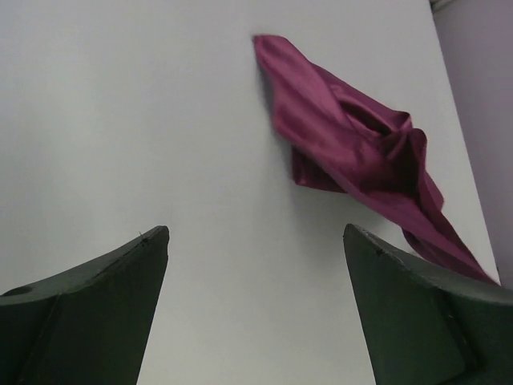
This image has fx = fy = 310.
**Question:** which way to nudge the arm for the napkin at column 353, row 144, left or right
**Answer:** right

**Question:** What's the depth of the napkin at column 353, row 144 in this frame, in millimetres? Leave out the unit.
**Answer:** 455

